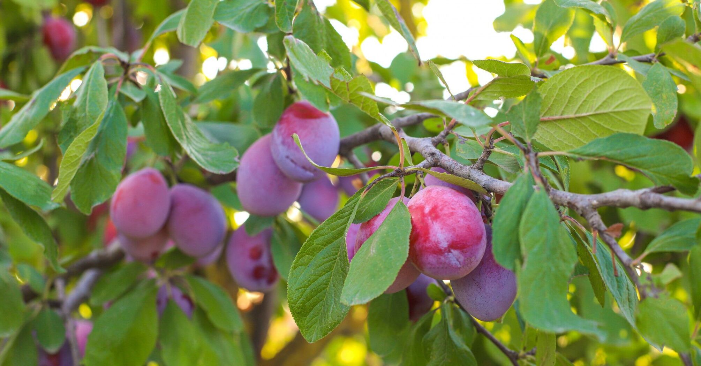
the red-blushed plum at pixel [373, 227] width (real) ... 0.044 metres
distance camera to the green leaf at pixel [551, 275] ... 0.325 metres
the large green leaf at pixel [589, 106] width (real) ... 0.038 metres
